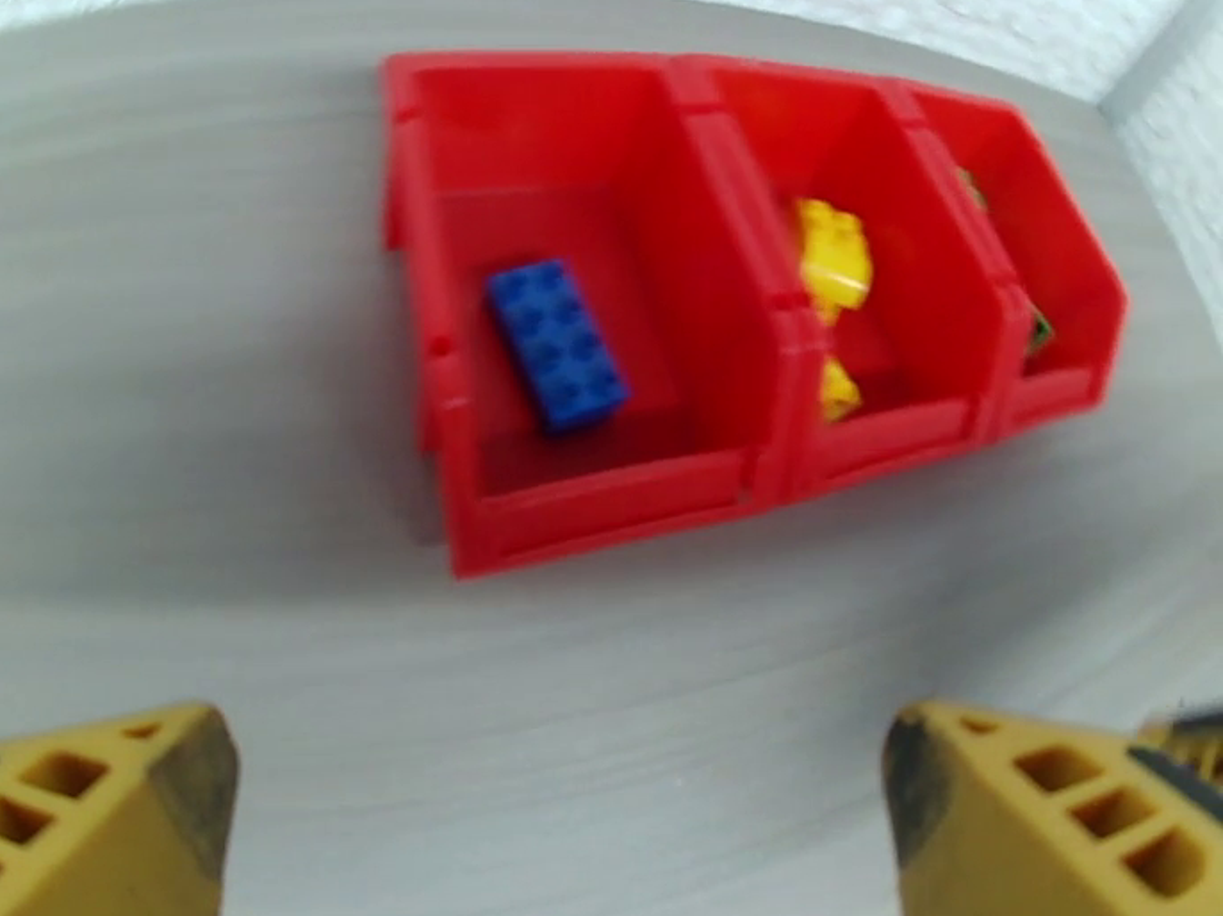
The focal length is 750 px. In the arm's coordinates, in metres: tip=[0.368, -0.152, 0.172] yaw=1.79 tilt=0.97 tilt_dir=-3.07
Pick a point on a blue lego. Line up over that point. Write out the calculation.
Blue lego: pixel (558, 344)
Where the gripper would land: (440, 755)
Offset right in the image ≈ 0.034 m
Offset up in the image ≈ 0.149 m
Image right, in the arm's axes = (cos(yaw), sin(yaw)) = (cos(1.79), sin(1.79)) = (-0.217, 0.976)
Image up, in the arm's axes = (-sin(yaw), cos(yaw)) = (-0.976, -0.217)
Move = offset right × image right + offset up × image up = 0.034 × (-0.217, 0.976) + 0.149 × (-0.976, -0.217) = (-0.153, 0.001) m
Target = tip + move = (0.368, -0.152) + (-0.153, 0.001) = (0.215, -0.151) m
Length of the move = √((-0.153)² + 0.001²) = 0.153 m
Lined up already (within 0.02 m)? 0.153 ≥ 0.02, so no
